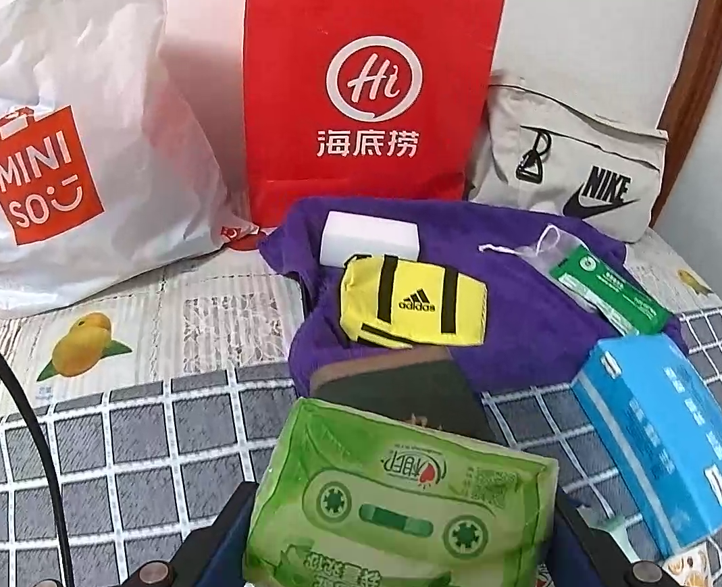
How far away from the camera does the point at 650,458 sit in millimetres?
203

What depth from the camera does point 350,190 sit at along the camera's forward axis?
41.3cm

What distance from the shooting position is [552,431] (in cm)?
25.8

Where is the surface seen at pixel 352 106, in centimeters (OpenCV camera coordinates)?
(-1.1, -17.4, 35.7)

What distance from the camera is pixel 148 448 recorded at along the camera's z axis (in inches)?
8.32

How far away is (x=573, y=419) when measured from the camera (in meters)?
0.267

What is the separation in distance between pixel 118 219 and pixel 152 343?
10.0cm

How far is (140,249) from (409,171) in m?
0.263

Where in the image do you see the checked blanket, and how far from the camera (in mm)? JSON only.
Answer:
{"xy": [67, 450], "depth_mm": 198}

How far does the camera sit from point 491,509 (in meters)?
0.081

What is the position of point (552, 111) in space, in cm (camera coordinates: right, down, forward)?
(21.1, -22.3, 41.6)

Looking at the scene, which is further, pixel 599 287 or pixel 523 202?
pixel 523 202

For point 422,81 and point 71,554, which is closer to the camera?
point 71,554

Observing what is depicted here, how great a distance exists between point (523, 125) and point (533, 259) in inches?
6.31

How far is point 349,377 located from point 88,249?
237mm

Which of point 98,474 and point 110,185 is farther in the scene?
point 110,185

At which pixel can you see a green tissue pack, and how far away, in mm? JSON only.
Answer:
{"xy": [406, 518], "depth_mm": 83}

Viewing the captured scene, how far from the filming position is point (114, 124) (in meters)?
0.229

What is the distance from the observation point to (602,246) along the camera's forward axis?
0.411 m
